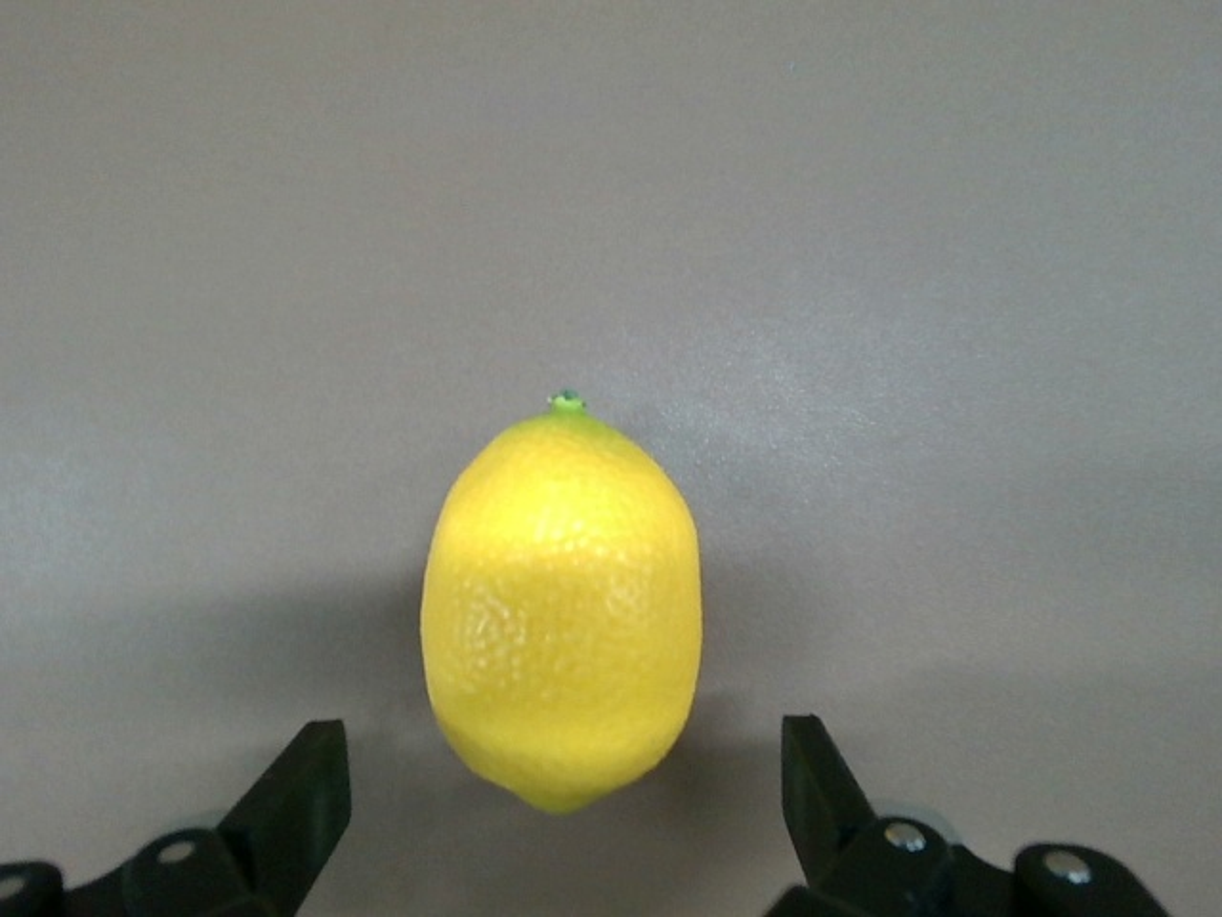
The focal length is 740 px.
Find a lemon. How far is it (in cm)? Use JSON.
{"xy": [562, 574], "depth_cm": 14.0}
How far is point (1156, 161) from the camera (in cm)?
20.3
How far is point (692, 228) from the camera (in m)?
0.20
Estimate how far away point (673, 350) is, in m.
0.20
